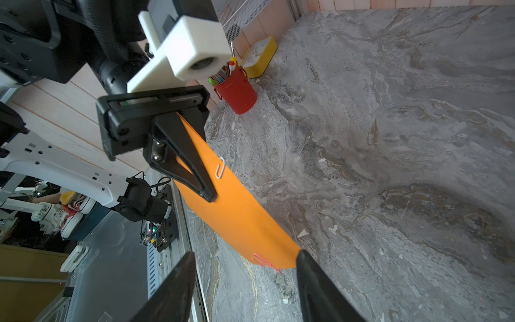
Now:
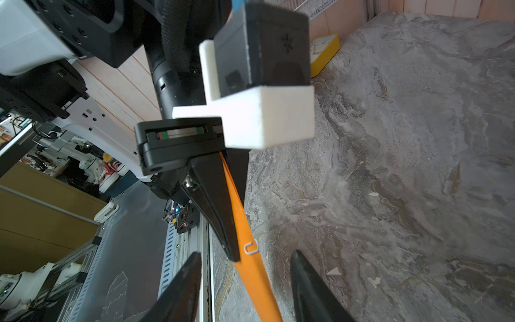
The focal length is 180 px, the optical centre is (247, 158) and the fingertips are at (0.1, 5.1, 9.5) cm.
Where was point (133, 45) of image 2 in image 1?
[76, 62]
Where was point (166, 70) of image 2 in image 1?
[111, 68]
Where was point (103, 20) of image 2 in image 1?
[43, 40]
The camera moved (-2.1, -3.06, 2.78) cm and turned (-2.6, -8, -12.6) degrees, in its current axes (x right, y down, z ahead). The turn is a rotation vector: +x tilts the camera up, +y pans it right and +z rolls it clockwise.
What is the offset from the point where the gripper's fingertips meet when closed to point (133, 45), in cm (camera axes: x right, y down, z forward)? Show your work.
Match in image 1: (76, 62)
Lens distortion: small
With the camera's turn undone = (76, 62) rotated by (2.6, 8, 12.6) degrees = (137, 32)
Disparity in y = 32 - 45 = -13 px
Pixels from centre = 32 - 158 = -126 px
Depth = (focal length × move down - pixels from centre × move ahead) / disparity = (180 × (-3.06) - (-126) × 2.78) / (-13) = (-550.8 - (-350.28)) / (-13) = -200.52 / (-13) = 15.4 cm
Right of the camera ≈ -9.7 cm
Down from the camera ≈ -9.0 cm
From the fingertips = (right, down, depth) - fingertips = (-9.7, -9.0, 15.4) - (0.1, 5.1, 9.5) = (-9.8, -14.1, 5.9) cm
Is that point where the fingertips would close? no
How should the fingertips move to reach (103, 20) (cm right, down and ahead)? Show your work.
Match in image 1: (43, 40)
Lens distortion: small, but non-square pixels can throw off triangulation
Estimated depth ≈ 12.9 cm
Right of the camera ≈ -10.3 cm
Down from the camera ≈ -9.3 cm
From the fingertips = (right, down, depth) - fingertips = (-10.3, -9.3, 12.9) - (0.1, 5.1, 9.5) = (-10.4, -14.4, 3.4) cm
Is that point where the fingertips would close? no
